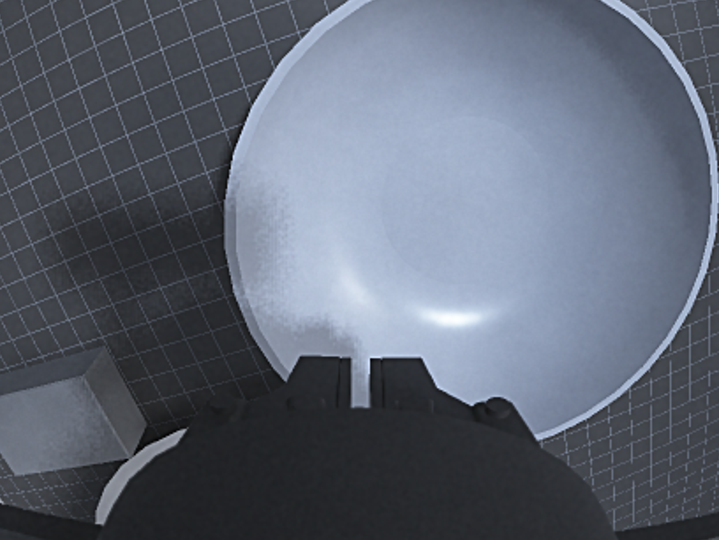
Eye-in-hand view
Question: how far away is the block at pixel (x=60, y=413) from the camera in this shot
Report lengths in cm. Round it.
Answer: 18 cm

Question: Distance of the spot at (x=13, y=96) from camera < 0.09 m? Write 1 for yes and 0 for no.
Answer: 0

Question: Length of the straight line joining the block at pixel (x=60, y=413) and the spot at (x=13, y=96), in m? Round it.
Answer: 0.12 m

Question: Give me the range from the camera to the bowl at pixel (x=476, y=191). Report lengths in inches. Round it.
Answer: 7 in

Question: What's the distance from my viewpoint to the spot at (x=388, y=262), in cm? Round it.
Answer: 19 cm

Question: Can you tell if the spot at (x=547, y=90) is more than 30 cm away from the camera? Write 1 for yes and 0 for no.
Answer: 0

